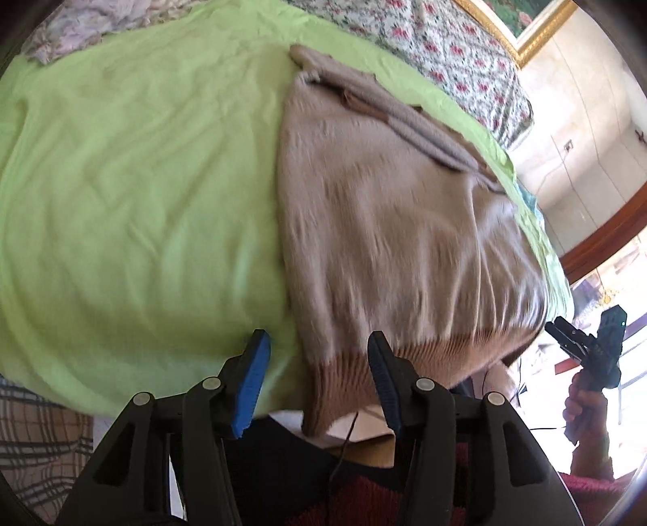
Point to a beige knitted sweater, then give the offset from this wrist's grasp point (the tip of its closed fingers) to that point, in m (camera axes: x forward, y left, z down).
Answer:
[387,226], offset (0.049, -0.051, -0.067)

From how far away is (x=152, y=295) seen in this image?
0.103 metres

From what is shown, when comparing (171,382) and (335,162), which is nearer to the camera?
(171,382)

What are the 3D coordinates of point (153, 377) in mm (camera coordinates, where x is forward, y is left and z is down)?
(89, 77, 50)

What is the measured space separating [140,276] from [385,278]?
14.9 centimetres

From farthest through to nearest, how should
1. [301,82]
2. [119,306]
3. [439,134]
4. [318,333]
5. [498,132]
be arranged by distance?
[498,132] > [439,134] > [301,82] > [318,333] > [119,306]

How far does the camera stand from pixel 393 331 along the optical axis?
15.9cm

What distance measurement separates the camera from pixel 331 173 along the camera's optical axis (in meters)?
0.186

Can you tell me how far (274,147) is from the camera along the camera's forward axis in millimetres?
189

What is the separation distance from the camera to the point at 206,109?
0.577 feet

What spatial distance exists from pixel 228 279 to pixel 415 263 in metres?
0.134

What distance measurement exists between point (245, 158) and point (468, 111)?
3.239ft

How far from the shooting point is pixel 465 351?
0.192 metres

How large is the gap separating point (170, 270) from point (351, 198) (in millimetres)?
131

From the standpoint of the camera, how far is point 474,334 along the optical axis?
0.655 ft

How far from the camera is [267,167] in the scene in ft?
0.572

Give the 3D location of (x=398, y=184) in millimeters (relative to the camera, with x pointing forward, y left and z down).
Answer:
(218, -74, -80)

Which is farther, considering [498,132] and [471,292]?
[498,132]

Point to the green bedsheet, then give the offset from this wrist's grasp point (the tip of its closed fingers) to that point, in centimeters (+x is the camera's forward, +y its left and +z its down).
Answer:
[141,202], offset (-1.4, 10.5, -7.4)
